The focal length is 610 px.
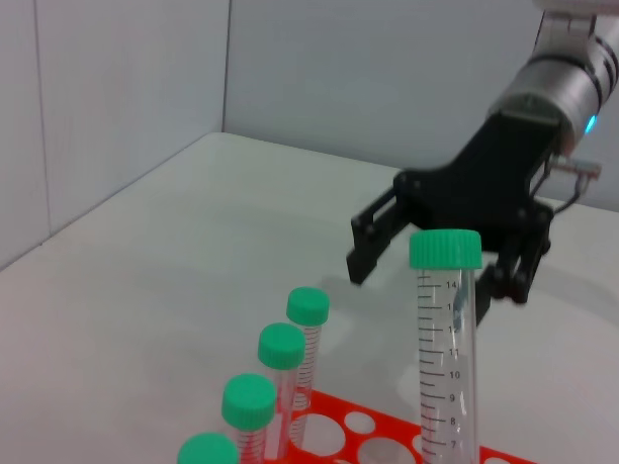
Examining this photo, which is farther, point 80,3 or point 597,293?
point 597,293

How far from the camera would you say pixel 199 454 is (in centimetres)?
20.7

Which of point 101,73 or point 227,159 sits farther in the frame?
point 227,159

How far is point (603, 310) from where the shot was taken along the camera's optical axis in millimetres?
564

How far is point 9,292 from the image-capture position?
0.465 meters

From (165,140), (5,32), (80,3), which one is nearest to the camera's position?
(5,32)

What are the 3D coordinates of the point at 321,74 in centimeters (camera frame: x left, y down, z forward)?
(-1.5, -20.6, 80.4)

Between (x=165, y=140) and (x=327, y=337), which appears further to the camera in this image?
(x=165, y=140)

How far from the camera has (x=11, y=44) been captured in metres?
0.445

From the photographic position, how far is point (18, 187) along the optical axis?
48.9 cm

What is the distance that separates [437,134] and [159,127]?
35.0 cm

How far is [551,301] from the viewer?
22.24 inches

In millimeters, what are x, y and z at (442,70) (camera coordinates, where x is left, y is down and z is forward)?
(-163, -199, 764)

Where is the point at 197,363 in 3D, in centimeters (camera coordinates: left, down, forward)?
(7.7, 9.1, 42.4)

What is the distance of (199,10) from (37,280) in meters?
0.387

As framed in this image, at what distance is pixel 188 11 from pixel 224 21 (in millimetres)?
105

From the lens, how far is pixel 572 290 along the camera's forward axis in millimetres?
589

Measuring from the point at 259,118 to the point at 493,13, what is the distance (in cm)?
32.4

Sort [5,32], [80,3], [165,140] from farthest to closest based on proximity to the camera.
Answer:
[165,140] > [80,3] > [5,32]

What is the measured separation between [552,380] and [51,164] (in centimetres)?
43.6

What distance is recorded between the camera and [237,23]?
31.75 inches

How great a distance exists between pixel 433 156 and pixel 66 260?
0.486 meters

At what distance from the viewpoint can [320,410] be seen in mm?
326
